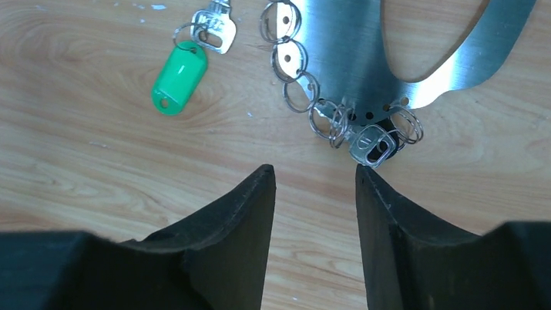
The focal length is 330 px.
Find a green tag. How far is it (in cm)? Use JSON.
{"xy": [186, 65], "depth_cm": 18.7}
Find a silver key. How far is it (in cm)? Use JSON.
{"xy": [211, 18], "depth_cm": 18.0}
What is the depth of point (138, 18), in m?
0.19
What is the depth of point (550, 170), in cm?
17.0
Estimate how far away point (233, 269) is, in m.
0.08
